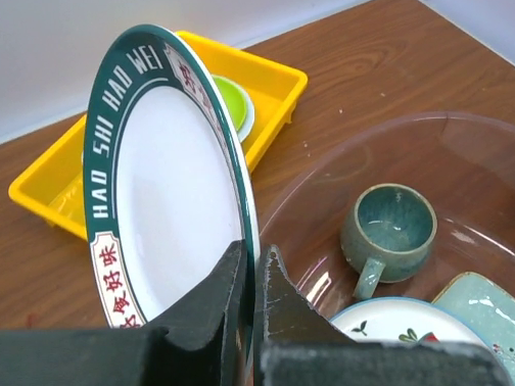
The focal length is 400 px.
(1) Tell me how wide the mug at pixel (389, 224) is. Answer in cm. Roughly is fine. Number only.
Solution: 11
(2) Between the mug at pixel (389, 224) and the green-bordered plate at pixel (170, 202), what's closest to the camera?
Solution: green-bordered plate
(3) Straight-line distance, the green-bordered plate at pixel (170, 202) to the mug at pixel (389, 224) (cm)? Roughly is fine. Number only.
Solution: 36
